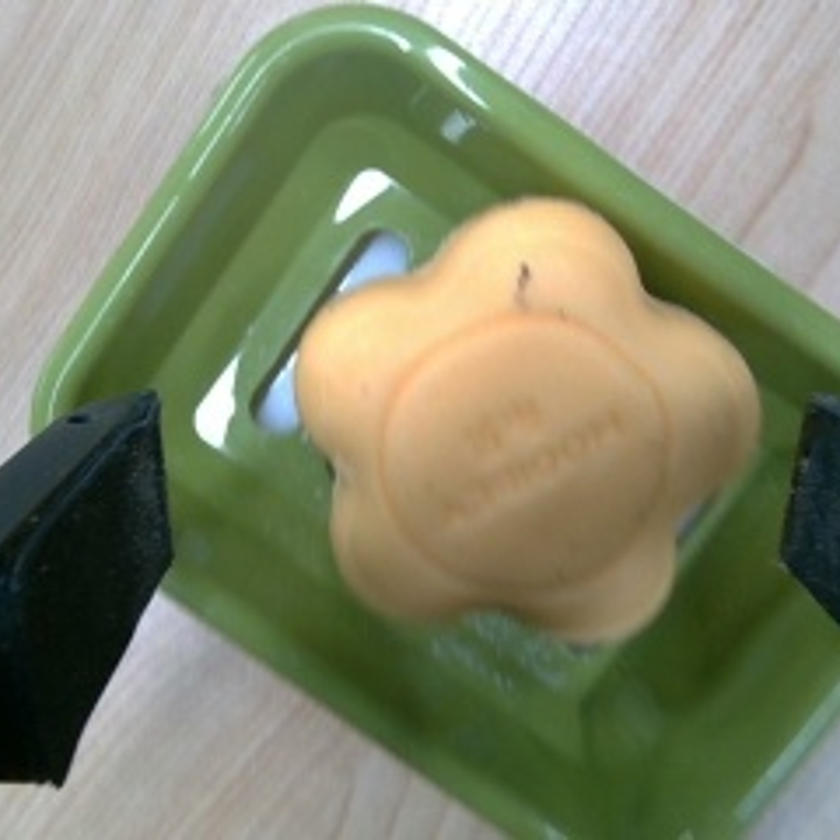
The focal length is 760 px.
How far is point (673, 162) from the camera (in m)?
0.145
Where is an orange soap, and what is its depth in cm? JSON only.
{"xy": [530, 418], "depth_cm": 10.0}
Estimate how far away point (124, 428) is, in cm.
8.7
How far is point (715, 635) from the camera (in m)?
0.131
